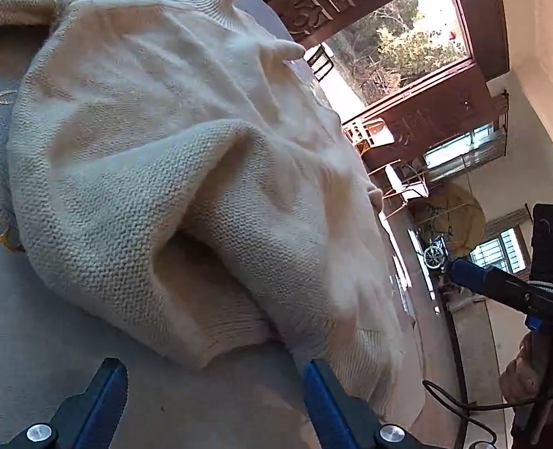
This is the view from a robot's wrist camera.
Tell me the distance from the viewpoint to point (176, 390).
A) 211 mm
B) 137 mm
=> B) 137 mm
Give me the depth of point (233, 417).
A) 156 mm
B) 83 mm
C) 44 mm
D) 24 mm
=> A) 156 mm
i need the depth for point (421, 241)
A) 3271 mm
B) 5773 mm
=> B) 5773 mm
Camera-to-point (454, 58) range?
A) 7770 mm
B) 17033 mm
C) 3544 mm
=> C) 3544 mm
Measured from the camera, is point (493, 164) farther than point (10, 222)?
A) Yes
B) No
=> A) Yes
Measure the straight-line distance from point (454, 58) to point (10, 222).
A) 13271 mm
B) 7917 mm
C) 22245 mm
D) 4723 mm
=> D) 4723 mm
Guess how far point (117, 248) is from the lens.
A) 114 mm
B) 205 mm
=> A) 114 mm
